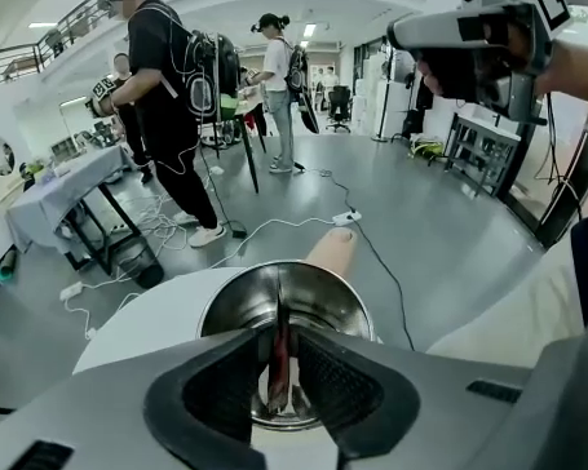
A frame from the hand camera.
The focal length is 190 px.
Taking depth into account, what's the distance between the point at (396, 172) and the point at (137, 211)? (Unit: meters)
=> About 3.200 meters.
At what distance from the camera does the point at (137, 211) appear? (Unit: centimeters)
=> About 185.8 centimeters.
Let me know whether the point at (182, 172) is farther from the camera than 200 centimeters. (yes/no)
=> No.
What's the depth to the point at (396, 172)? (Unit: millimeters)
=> About 2333 millimeters.
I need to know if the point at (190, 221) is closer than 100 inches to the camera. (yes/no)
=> Yes.
